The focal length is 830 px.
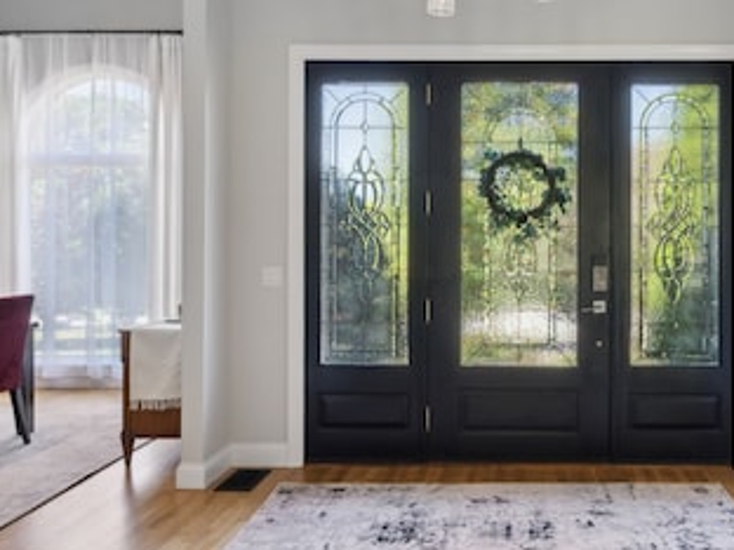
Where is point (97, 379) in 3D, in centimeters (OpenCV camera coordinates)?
(-205, 81, 703)

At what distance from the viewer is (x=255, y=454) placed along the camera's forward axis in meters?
4.95

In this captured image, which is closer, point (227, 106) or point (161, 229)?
point (227, 106)

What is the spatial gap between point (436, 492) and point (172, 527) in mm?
1247

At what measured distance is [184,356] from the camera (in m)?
4.62

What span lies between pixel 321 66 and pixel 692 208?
2282mm

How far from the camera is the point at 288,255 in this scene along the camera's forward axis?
484 centimetres

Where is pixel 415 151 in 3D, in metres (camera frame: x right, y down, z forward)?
(0.28, -0.71, 4.76)

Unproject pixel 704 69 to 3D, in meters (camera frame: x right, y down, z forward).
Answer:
(1.91, -1.17, 4.43)

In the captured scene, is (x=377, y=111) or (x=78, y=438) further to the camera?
(x=78, y=438)

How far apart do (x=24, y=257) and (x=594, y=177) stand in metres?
4.60

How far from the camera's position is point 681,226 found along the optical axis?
14.8ft

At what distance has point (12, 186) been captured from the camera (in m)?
7.02

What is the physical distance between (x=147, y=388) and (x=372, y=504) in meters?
1.55

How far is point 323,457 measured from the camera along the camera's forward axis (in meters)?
4.96

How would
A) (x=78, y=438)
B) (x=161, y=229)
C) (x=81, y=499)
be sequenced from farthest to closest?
1. (x=161, y=229)
2. (x=78, y=438)
3. (x=81, y=499)

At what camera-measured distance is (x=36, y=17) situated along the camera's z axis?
694cm

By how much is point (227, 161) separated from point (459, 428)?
2015mm

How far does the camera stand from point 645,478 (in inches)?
172

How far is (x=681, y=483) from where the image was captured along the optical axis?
426 centimetres

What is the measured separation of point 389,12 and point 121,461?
3001 millimetres

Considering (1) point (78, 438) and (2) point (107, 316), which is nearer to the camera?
(1) point (78, 438)

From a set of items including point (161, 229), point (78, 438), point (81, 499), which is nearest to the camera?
point (81, 499)
